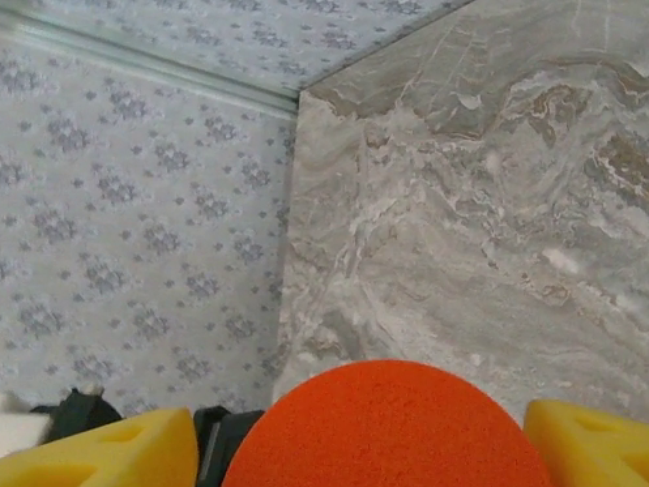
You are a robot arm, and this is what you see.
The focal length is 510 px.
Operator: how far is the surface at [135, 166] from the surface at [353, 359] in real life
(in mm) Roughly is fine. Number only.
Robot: 391
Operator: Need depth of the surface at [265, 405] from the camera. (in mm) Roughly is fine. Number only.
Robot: 789
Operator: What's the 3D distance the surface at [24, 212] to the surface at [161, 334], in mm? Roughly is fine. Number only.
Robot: 229
